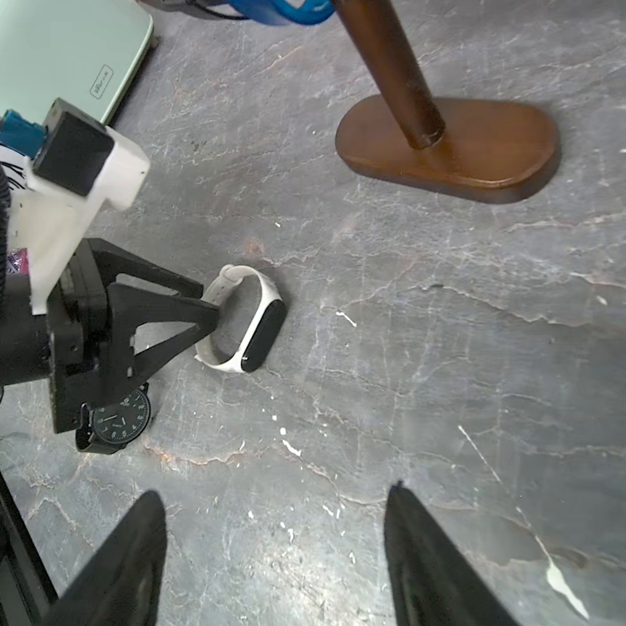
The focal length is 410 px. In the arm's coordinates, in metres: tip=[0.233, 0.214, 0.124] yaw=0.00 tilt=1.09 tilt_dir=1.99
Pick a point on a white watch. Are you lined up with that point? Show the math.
White watch: at (261, 333)
Where the gripper would land, going straight down: (443, 508)
Error right in the image ≈ -0.089 m
Error up in the image ≈ 0.087 m
Image right, in the arm's axes = (cos(yaw), sin(yaw)) = (cos(0.00), sin(0.00)) = (1.000, 0.000)
Image up, in the arm's axes = (-sin(yaw), cos(yaw)) = (0.000, 1.000)
Move = error right × image right + error up × image up = -0.089 × (1.000, 0.000) + 0.087 × (0.000, 1.000) = (-0.089, 0.087) m
Goal = tip + move = (0.233, 0.214) + (-0.089, 0.087) = (0.144, 0.301) m
Distance to move = √((-0.089)² + 0.087²) = 0.124 m
Lined up (within 0.02 m)? 0.124 ≥ 0.02, so no
